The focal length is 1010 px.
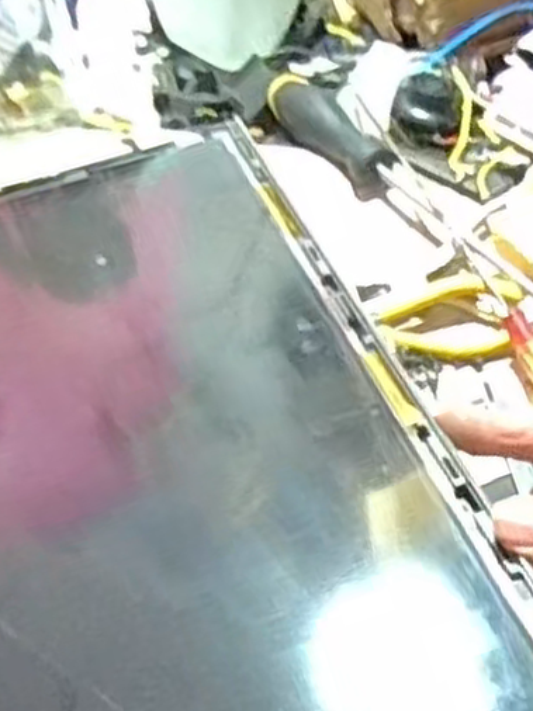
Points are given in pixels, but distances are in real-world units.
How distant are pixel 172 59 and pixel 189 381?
0.617 meters

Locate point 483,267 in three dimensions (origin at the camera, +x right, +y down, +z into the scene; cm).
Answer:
(10.2, -4.1, 47.0)

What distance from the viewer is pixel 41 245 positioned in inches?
27.85

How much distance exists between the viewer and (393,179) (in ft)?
1.707

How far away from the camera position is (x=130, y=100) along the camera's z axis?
24.98 inches

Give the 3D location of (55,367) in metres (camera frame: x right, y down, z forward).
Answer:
(-0.221, 0.015, 1.104)

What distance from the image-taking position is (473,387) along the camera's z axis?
1.447 feet

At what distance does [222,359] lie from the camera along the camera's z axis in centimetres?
125.0

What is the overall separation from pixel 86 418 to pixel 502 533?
85.3 centimetres

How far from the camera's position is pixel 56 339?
1.105 metres

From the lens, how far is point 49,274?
2.379 ft

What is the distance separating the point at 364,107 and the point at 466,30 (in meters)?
0.089

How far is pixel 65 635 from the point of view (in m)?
0.327

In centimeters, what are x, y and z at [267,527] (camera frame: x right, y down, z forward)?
(0.1, 5.9, 34.7)

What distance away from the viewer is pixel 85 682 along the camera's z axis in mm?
313
